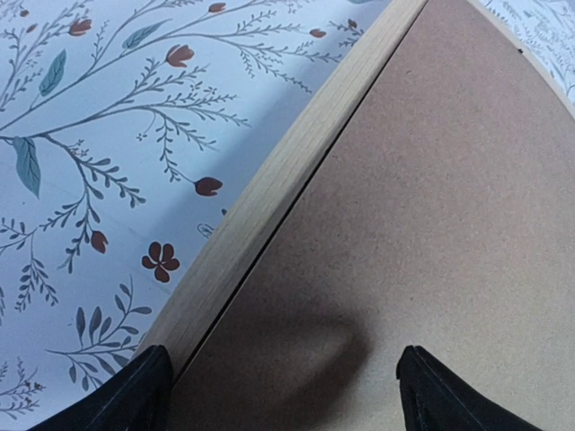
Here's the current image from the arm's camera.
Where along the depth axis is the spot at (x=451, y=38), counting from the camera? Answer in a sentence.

The estimated depth of the spot at (x=451, y=38) from the camera is 167mm.

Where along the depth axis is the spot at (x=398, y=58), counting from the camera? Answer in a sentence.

The estimated depth of the spot at (x=398, y=58) from the camera is 150mm.

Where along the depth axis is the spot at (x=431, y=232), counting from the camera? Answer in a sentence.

The estimated depth of the spot at (x=431, y=232) from the camera is 132mm.

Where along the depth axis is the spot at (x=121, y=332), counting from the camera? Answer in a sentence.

The estimated depth of the spot at (x=121, y=332) from the camera is 116mm.

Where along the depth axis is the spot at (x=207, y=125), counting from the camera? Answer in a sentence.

The estimated depth of the spot at (x=207, y=125) from the camera is 138mm.

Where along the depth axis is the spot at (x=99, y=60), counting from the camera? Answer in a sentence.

The estimated depth of the spot at (x=99, y=60) from the camera is 133mm.

